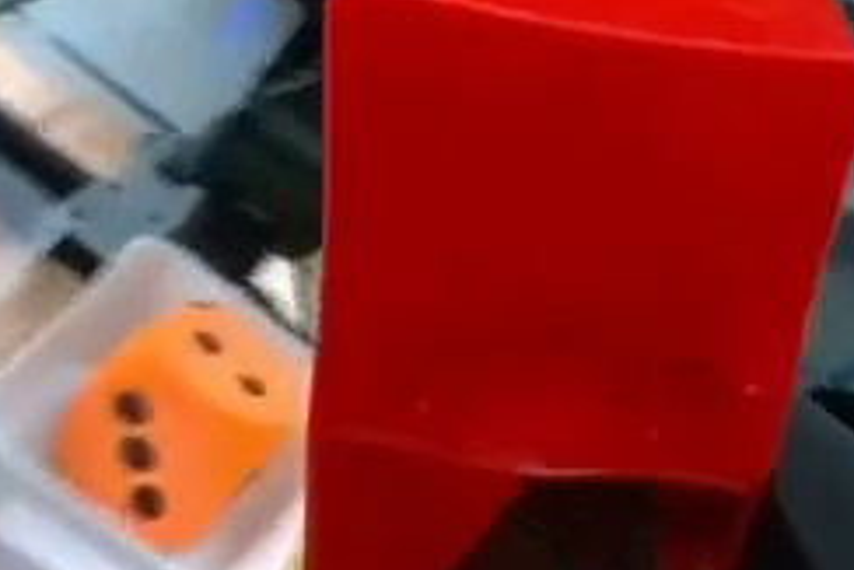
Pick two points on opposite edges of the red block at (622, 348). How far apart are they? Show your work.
True size ≈ 3.2 cm
Edges: (322, 272), (797, 393)
Apparent size = sqrt((797 - 322)^2 + (393 - 272)^2) = 490 px
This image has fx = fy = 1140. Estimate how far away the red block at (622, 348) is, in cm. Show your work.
Distance = focal length * true size / apparent size = 1140 * 3.2 / 490 = 7.4 cm
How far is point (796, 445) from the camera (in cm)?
8.3
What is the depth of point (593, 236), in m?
0.071
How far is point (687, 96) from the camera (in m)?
0.066
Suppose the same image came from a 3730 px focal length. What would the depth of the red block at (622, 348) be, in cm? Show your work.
Distance = focal length * true size / apparent size = 3730 * 3.2 / 490 = 24.4 cm
